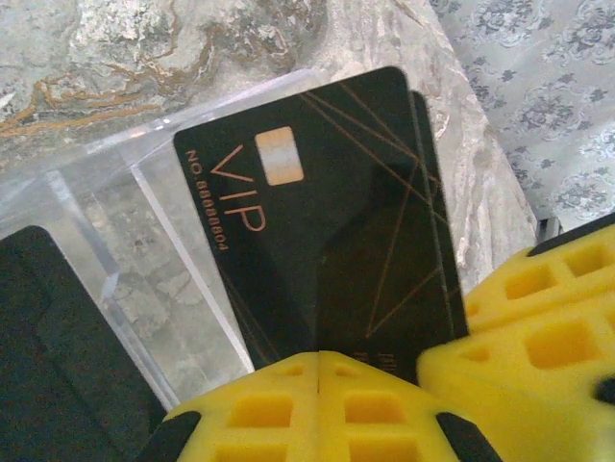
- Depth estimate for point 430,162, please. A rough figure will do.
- 3 inches
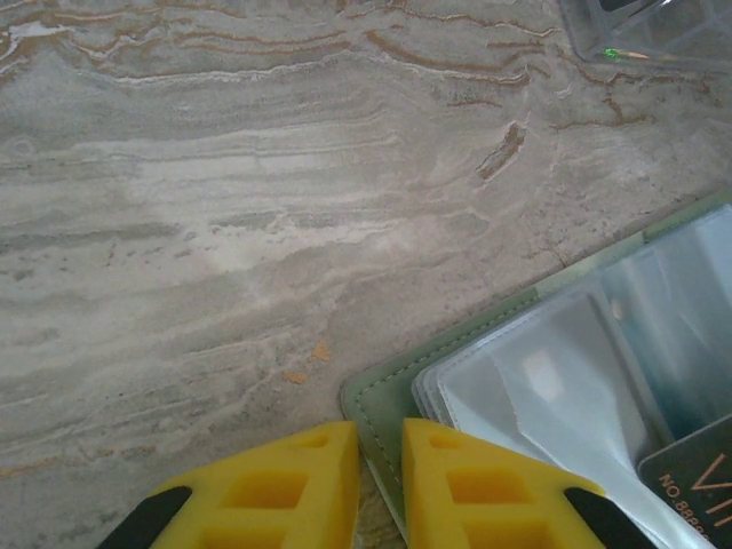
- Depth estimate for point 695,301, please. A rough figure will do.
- 5 inches
